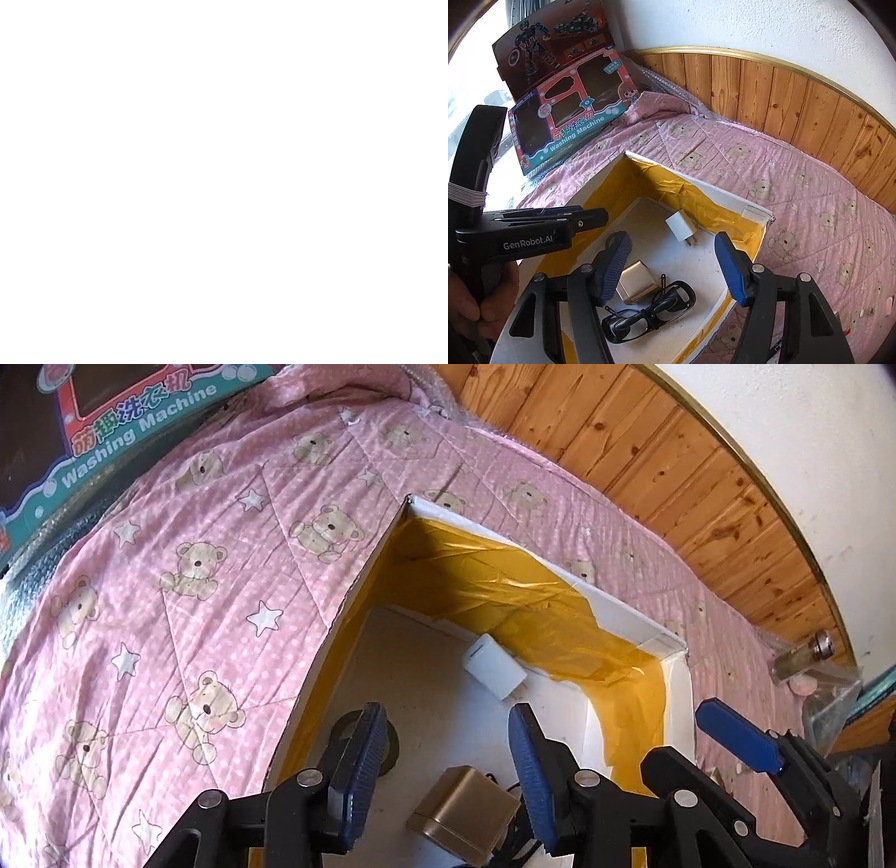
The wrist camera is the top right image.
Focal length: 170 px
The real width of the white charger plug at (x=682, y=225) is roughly 3 cm.
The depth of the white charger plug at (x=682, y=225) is 27 cm.
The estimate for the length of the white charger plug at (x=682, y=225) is 6 cm.
